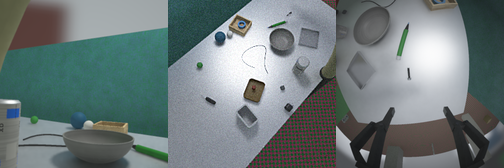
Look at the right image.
Laterally, the bolt lies away from the gripper tips by 3 cm left.
According to the wrist camera, the bowl sits relative to the claw's center line at 23 cm up.
Getting the TCP in line with the marker takes 5 cm left and 14 cm up.
